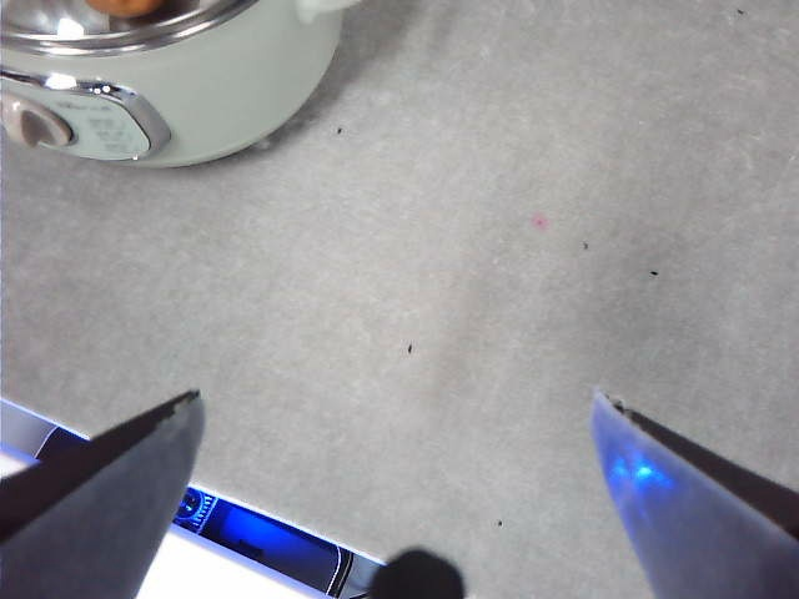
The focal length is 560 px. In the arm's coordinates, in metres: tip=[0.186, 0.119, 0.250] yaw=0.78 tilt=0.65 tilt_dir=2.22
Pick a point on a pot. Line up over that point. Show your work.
Pot: at (176, 87)
Spot straight below the gripper: (365, 435)
Error right in the picture ≈ -0.108 m
Error up in the picture ≈ 0.171 m
Picture right, in the arm's axes = (cos(yaw), sin(yaw)) = (cos(0.78), sin(0.78)) = (0.711, 0.703)
Picture up, in the arm's axes = (-sin(yaw), cos(yaw)) = (-0.703, 0.711)
Move = error right · picture right + error up · picture up = -0.108 · (0.711, 0.703) + 0.171 · (-0.703, 0.711) = (-0.197, 0.046) m
Target = tip + move = (0.186, 0.119) + (-0.197, 0.046) = (-0.011, 0.165) m
Distance to move = √((-0.197)² + 0.046²) = 0.202 m
Already lined up (within 0.02 m)? 0.202 ≥ 0.02, so no
